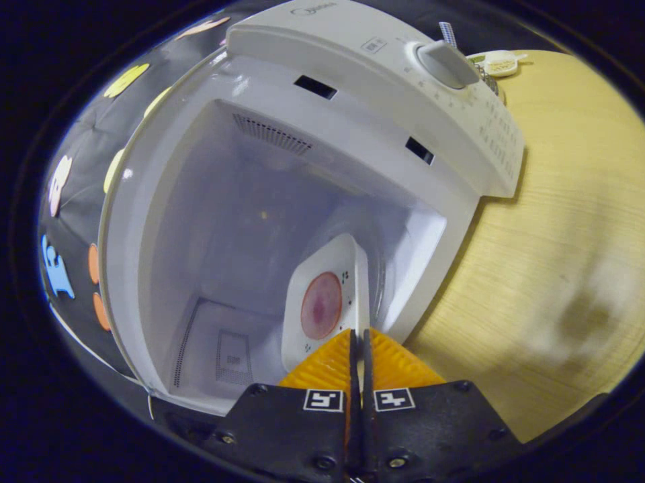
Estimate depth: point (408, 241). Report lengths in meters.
0.165 m
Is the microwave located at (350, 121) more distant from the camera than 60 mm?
yes
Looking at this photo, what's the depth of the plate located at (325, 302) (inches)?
8.0 in
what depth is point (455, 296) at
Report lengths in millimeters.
150 mm
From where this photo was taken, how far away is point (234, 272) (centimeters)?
42.0 cm
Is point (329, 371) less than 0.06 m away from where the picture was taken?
no
